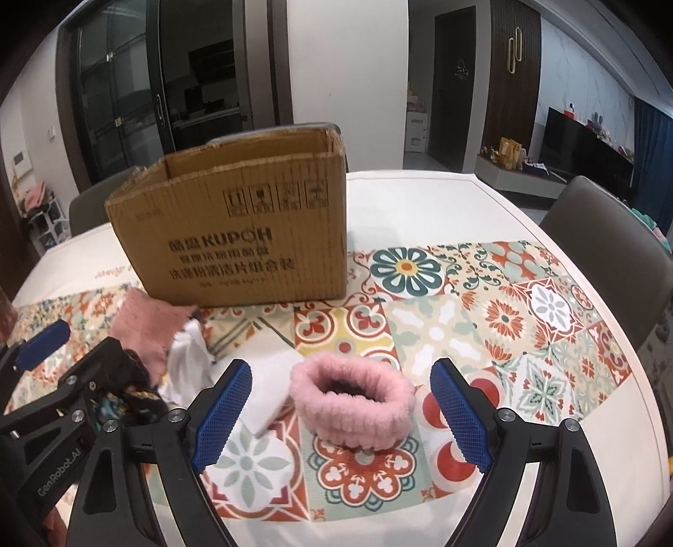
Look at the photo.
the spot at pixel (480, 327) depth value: 24.4 centimetres.
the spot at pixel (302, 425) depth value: 18.3 centimetres.
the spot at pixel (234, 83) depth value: 234.0 centimetres.
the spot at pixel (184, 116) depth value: 245.9 centimetres.
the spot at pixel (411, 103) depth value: 284.2 centimetres.
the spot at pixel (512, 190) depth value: 186.5 centimetres.
